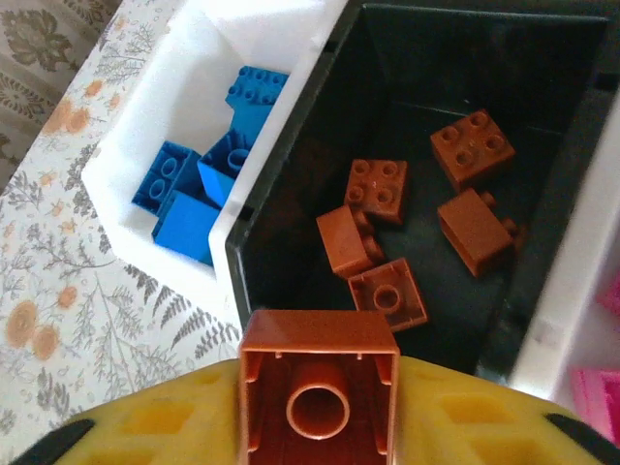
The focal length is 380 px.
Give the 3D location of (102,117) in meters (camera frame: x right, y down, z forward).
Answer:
(-0.209, -0.114, 0.372)

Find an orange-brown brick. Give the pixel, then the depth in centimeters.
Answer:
[319,383], 7.8 centimeters

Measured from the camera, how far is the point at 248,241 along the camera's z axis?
0.17 meters

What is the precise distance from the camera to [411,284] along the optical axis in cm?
18.5

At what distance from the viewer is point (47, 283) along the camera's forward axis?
1.080ft

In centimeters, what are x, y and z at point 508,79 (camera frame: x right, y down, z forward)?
(9.4, -7.4, 18.1)

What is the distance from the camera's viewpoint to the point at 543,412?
0.208 ft

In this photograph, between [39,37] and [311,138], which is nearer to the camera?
[311,138]

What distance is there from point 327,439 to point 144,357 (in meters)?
0.22

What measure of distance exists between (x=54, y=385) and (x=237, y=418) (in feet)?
0.96

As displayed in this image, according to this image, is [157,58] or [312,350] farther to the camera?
[157,58]

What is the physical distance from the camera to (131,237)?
0.24 meters

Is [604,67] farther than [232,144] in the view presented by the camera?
No

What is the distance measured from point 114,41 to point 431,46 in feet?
1.22

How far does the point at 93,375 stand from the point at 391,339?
28.0 cm

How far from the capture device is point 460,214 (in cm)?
17.8

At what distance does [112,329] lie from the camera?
0.28 meters

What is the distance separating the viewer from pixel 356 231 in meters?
0.19
